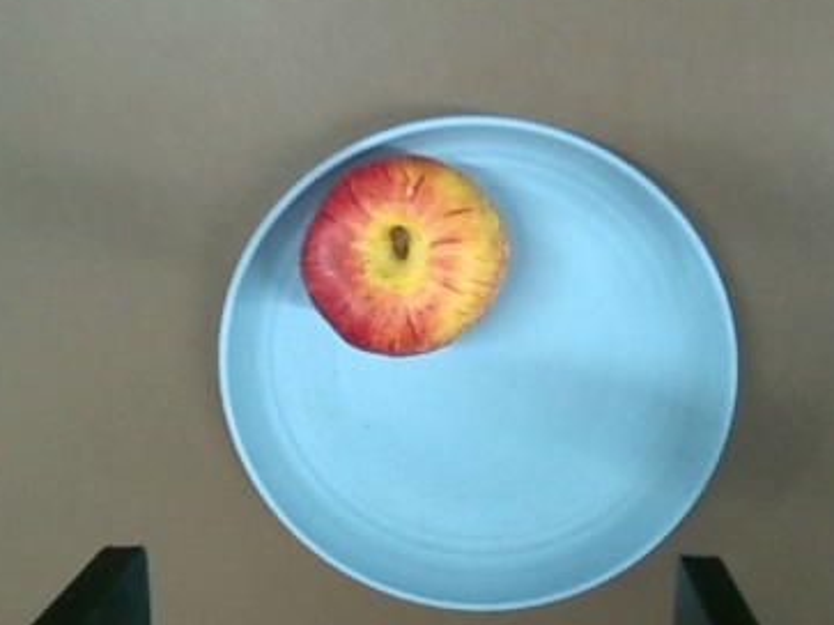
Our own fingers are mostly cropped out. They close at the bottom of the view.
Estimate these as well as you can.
is the apple at [405, 253] on the gripper's right side
Answer yes or no.
Answer: No
To center the gripper on the light blue plate at [508, 444], go left or right?
Answer: I'm going with right.
Along the gripper's axis, how far is the light blue plate at [508, 444] ahead of the jaws?
Answer: Around 20.5 cm forward.
Per the end effector's camera, does it need to go up or down to point at the apple at [405, 253]?
Answer: It has to go up to point at the apple at [405, 253].
